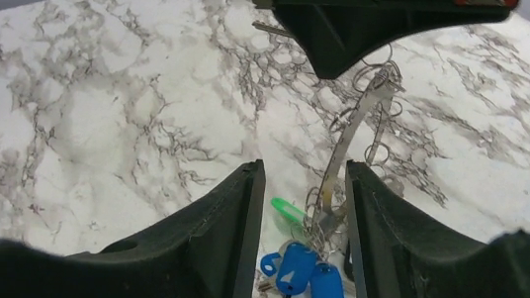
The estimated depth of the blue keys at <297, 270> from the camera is 0.264 meters.
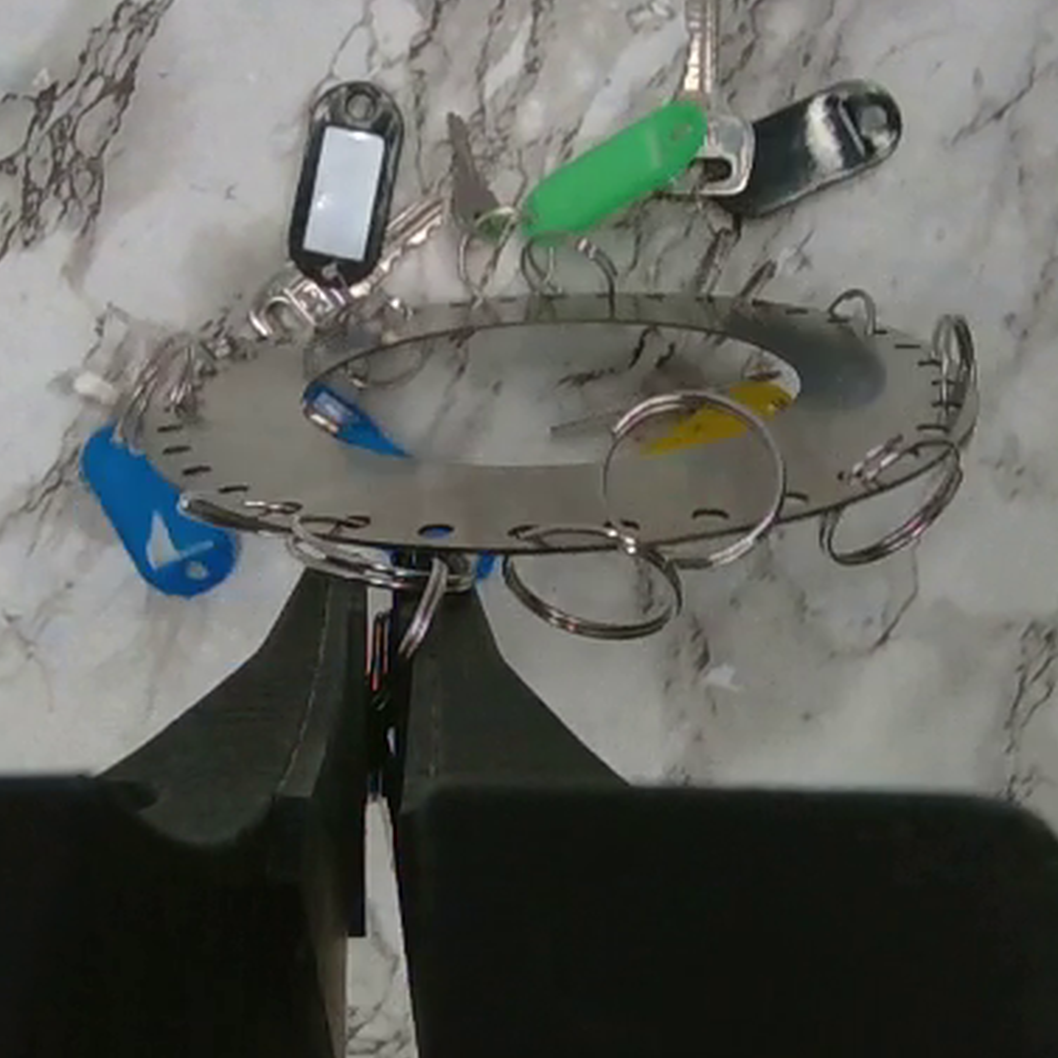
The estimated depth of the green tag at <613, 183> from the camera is 0.247 meters.
